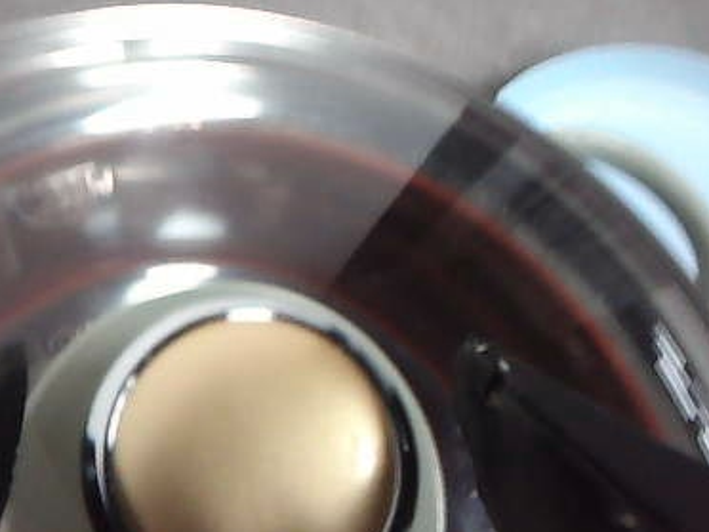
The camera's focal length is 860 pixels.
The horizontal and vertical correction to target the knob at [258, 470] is 0.002 m to the right and 0.007 m down.
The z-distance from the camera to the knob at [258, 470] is 0.121 m.
